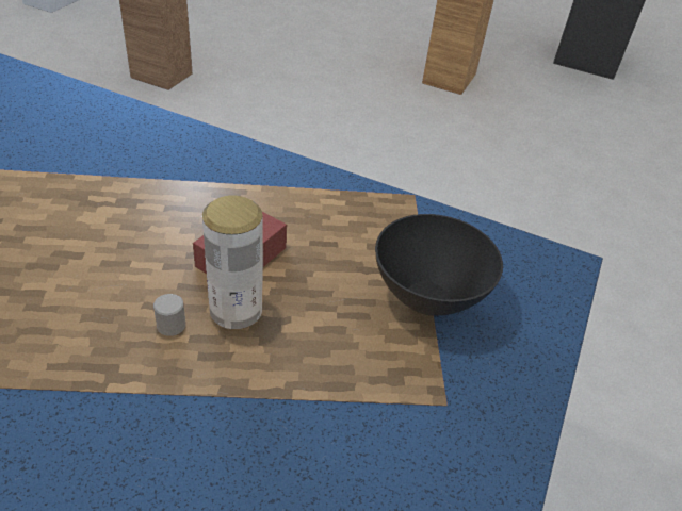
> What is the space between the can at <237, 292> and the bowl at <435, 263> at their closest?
113 millimeters
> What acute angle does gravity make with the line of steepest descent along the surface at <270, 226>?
90 degrees
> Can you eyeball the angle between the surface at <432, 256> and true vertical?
38 degrees
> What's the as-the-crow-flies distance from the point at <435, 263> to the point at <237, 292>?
231 millimeters
